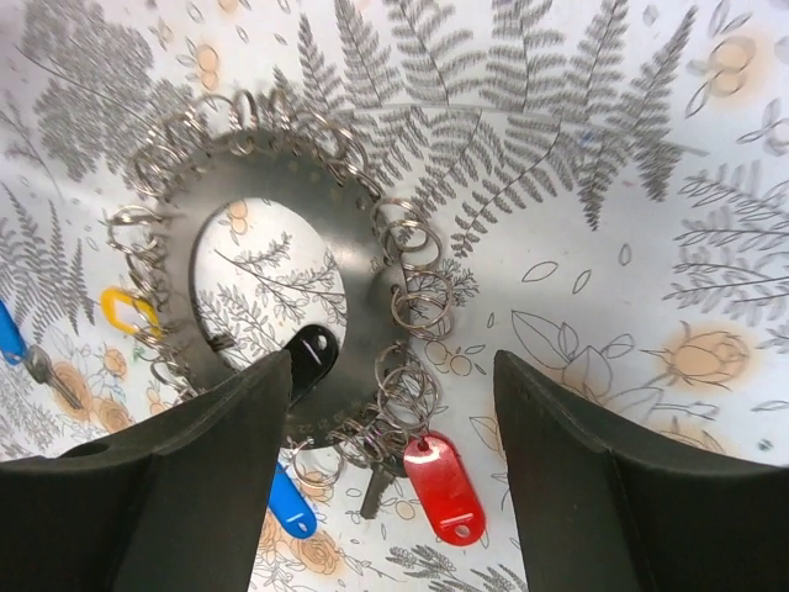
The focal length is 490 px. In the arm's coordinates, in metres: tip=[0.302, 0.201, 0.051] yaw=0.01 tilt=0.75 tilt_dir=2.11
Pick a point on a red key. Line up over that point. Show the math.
Red key: at (432, 459)
Going straight down, the gripper lands at: (434, 331)
Offset right in the picture ≈ 0.001 m
Offset up in the picture ≈ -0.052 m
Picture right, in the arm's axes = (cos(yaw), sin(yaw)) = (cos(0.01), sin(0.01)) = (1.000, 0.010)
Picture up, in the arm's axes = (-sin(yaw), cos(yaw)) = (-0.010, 1.000)
Move = offset right × picture right + offset up × picture up = 0.001 × (1.000, 0.010) + (-0.052) × (-0.010, 1.000) = (0.002, -0.052) m
Goal = tip + move = (0.302, 0.201) + (0.002, -0.052) = (0.304, 0.149) m
Distance to move = √(0.002² + (-0.052)²) = 0.052 m
Lined up already (within 0.02 m)? 0.052 ≥ 0.02, so no
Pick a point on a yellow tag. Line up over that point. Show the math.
Yellow tag: at (114, 295)
Going straight down, the gripper lands at: (434, 331)
Offset right in the picture ≈ -0.183 m
Offset up in the picture ≈ -0.004 m
Picture right, in the arm's axes = (cos(yaw), sin(yaw)) = (cos(0.01), sin(0.01)) = (1.000, 0.010)
Picture up, in the arm's axes = (-sin(yaw), cos(yaw)) = (-0.010, 1.000)
Move = offset right × picture right + offset up × picture up = -0.183 × (1.000, 0.010) + (-0.004) × (-0.010, 1.000) = (-0.183, -0.006) m
Goal = tip + move = (0.302, 0.201) + (-0.183, -0.006) = (0.119, 0.195) m
Distance to move = √((-0.183)² + (-0.006)²) = 0.183 m
Lined up already (within 0.02 m)? 0.183 ≥ 0.02, so no
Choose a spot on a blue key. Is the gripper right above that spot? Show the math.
Blue key: at (289, 506)
Going straight down, the gripper lands at: (434, 331)
Offset right in the picture ≈ -0.075 m
Offset up in the picture ≈ -0.100 m
Picture right, in the arm's axes = (cos(yaw), sin(yaw)) = (cos(0.01), sin(0.01)) = (1.000, 0.010)
Picture up, in the arm's axes = (-sin(yaw), cos(yaw)) = (-0.010, 1.000)
Move = offset right × picture right + offset up × picture up = -0.075 × (1.000, 0.010) + (-0.100) × (-0.010, 1.000) = (-0.074, -0.101) m
Goal = tip + move = (0.302, 0.201) + (-0.074, -0.101) = (0.228, 0.100) m
Distance to move = √((-0.074)² + (-0.101)²) = 0.125 m
Lined up (within 0.02 m)? 0.125 ≥ 0.02, so no
